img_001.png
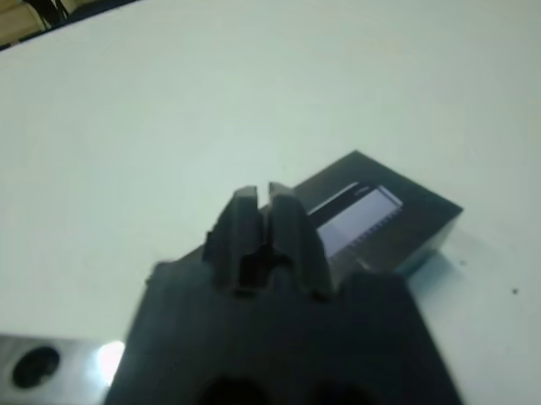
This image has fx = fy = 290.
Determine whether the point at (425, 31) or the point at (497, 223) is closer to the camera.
point at (497, 223)
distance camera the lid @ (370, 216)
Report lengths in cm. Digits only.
12.8
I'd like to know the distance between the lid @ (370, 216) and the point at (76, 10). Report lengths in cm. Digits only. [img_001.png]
254.4
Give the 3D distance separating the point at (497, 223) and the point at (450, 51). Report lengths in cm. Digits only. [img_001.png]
19.2
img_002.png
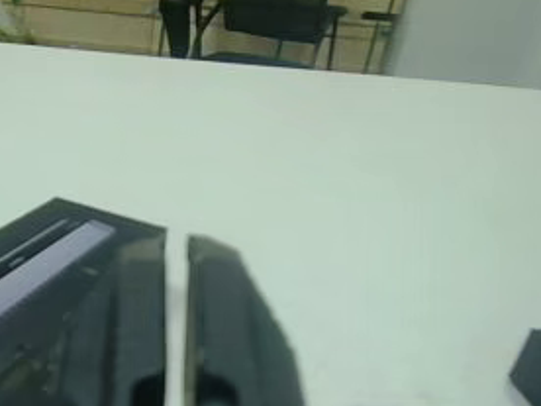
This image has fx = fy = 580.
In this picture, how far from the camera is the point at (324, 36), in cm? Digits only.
262.7
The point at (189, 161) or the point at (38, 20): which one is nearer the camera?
point at (189, 161)
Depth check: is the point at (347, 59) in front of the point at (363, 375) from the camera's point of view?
nope
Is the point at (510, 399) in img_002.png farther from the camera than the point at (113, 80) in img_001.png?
nope
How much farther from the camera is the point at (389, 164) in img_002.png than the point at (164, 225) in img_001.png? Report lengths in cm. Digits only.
27.1
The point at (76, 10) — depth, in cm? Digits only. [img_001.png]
189.1
